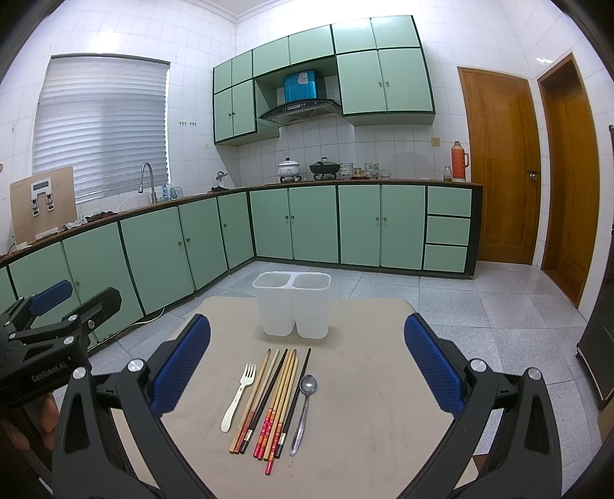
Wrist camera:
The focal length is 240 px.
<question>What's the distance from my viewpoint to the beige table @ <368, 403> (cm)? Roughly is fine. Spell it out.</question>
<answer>Thirty centimetres.</answer>
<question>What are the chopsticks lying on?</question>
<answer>A beige tabletop</answer>
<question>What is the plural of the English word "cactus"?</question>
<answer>Cacti or cactuses</answer>
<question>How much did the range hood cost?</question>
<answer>I can't tell its price from the photo.</answer>
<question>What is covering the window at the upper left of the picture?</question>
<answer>Closed blinds</answer>
